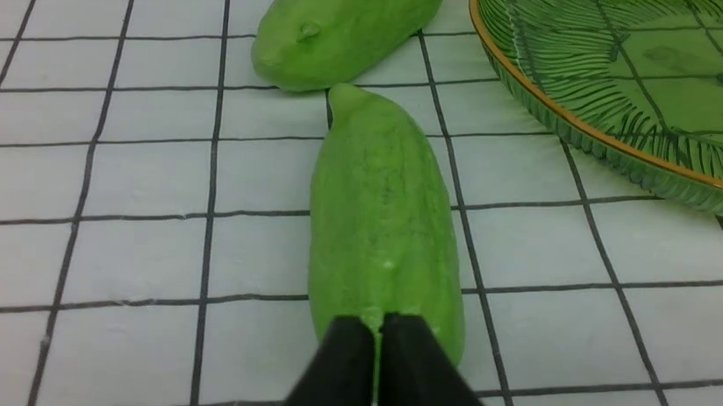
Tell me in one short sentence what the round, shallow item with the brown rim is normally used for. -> It is normally used for holding or serving food.
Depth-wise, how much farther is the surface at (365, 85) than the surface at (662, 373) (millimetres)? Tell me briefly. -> By about 96 mm.
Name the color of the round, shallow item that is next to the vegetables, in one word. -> Green
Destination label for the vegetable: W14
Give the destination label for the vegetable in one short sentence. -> The vegetable should go to W14.
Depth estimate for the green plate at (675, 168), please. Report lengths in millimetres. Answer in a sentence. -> It's about 269 mm away.
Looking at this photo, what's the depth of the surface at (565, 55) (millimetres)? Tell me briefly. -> Approximately 376 mm.
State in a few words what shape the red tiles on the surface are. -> The tiles are white, not red.
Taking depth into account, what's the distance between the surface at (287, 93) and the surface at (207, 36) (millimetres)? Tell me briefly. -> approx 59 mm
